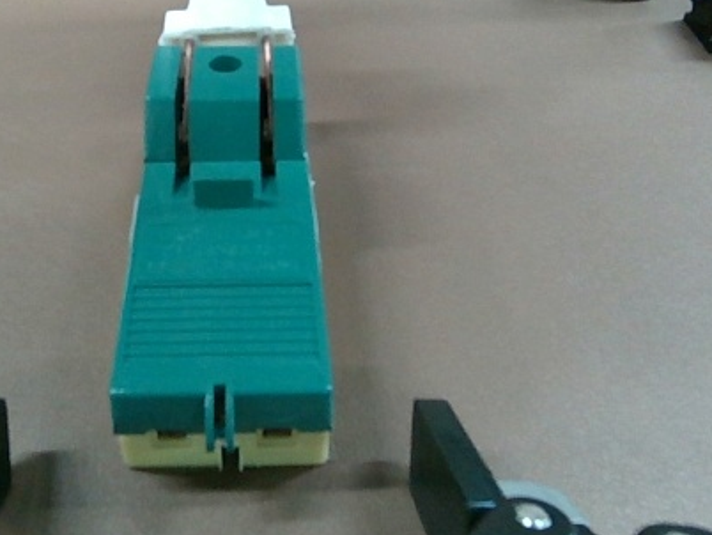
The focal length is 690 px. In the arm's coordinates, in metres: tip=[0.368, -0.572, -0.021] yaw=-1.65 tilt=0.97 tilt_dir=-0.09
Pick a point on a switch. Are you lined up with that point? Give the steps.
Switch: pixel (224, 263)
Where the gripper would land if lowered vertically: (212, 440)
Offset right in the image ≈ 0.004 m
Offset up in the image ≈ 0.019 m
Image right, in the arm's axes = (cos(yaw), sin(yaw)) = (cos(-1.65), sin(-1.65)) = (-0.079, -0.997)
Image up, in the arm's axes = (-sin(yaw), cos(yaw)) = (0.997, -0.079)
Move = offset right * image right + offset up * image up = 0.004 * (-0.079, -0.997) + 0.019 * (0.997, -0.079) = (0.019, -0.005) m
Target = tip + move = (0.368, -0.572) + (0.019, -0.005) = (0.387, -0.577) m
Distance to move = sqrt(0.019^2 + (-0.005)^2) = 0.01965 m
Lined up (within 0.02 m)? 0.01965 < 0.02, so yes
